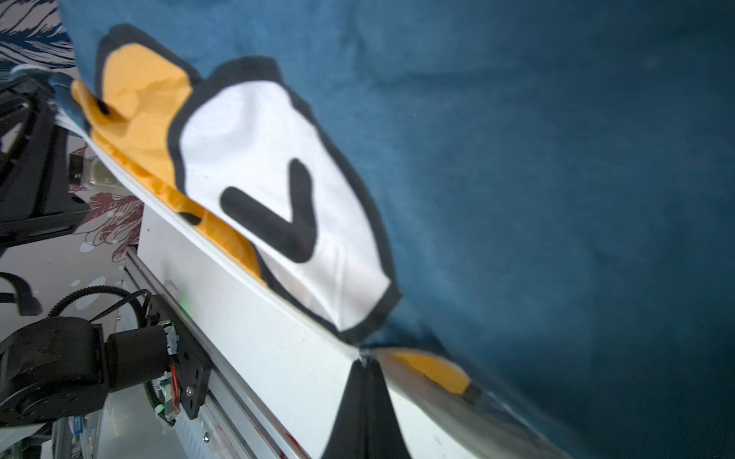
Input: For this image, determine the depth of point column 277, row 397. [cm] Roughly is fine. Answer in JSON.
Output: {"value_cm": 23}
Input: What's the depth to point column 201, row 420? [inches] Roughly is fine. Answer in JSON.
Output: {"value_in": 12}
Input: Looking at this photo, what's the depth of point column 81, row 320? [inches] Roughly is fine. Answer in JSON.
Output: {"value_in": 11}
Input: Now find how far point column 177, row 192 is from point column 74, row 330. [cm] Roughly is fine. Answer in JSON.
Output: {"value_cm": 29}
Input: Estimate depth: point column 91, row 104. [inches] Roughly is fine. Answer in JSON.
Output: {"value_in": 5}
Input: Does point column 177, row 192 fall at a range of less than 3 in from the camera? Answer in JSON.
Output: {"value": false}
